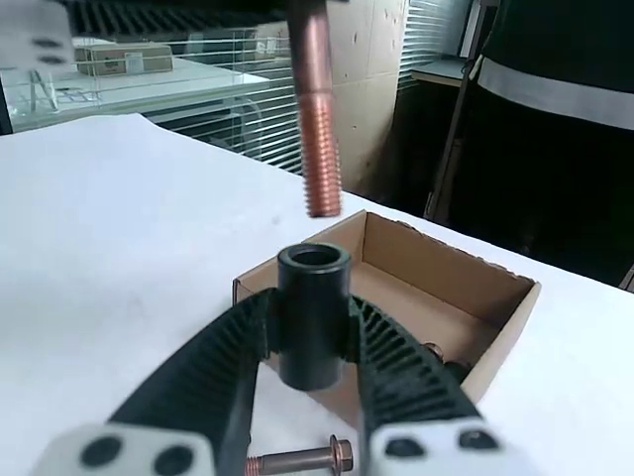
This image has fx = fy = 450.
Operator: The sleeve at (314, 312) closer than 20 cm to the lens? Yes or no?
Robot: yes
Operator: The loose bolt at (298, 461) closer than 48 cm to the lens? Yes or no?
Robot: yes
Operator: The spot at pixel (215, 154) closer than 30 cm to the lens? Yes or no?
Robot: no
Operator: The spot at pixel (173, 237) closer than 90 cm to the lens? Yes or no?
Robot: yes
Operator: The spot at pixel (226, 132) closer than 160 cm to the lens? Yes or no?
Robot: yes
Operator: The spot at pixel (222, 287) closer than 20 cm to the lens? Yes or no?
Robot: no
